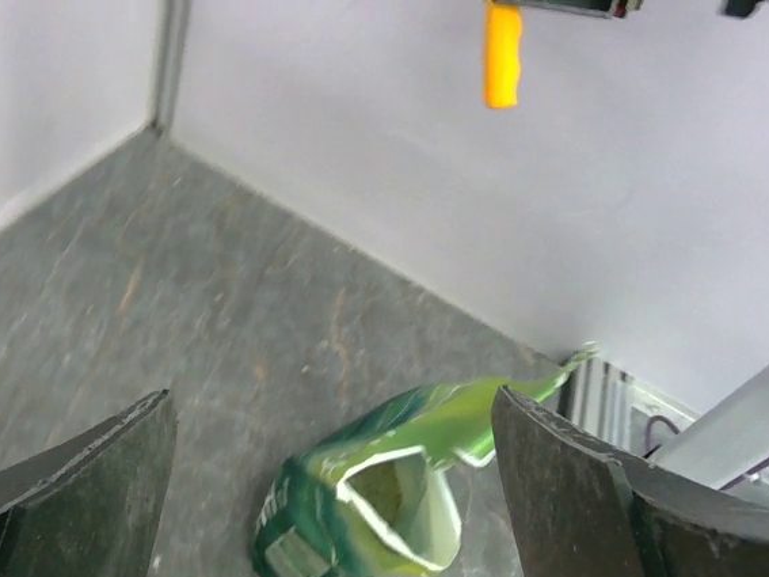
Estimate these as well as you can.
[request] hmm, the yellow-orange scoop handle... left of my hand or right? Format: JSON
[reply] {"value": "right"}
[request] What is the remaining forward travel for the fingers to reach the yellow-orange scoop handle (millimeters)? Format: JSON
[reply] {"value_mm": 320}
